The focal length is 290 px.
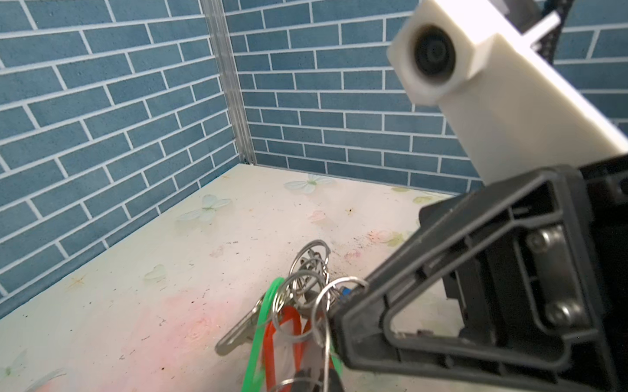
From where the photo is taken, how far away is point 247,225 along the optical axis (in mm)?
567

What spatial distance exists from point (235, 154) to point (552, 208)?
0.831 metres

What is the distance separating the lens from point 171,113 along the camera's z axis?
0.665 meters

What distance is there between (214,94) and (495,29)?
0.765 metres

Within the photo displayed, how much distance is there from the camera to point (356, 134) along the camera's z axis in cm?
69.6

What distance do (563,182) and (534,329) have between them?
0.139ft

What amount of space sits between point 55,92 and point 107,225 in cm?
23.2

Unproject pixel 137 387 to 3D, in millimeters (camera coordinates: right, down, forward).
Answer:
(-201, 204, 321)

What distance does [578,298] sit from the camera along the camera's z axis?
0.263 feet

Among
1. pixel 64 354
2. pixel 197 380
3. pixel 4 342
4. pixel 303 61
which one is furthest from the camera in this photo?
pixel 303 61

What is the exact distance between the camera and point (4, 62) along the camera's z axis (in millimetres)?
431

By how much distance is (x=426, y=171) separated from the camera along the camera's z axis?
0.653 m

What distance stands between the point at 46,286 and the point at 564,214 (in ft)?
2.292

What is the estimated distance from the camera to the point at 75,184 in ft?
1.706

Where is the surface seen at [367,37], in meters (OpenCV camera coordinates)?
(0.104, -0.290, 0.595)

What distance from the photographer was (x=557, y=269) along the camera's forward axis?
0.275 feet

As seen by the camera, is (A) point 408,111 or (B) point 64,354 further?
(A) point 408,111

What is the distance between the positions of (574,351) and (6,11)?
0.681 meters

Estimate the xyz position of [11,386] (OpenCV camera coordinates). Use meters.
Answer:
(-0.366, 0.214, 0.337)

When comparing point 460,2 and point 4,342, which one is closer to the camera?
point 460,2

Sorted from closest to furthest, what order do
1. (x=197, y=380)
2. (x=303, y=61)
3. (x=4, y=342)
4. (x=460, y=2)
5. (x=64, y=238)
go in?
(x=460, y=2)
(x=197, y=380)
(x=4, y=342)
(x=64, y=238)
(x=303, y=61)

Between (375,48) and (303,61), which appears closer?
(375,48)

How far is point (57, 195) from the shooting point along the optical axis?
50.0cm
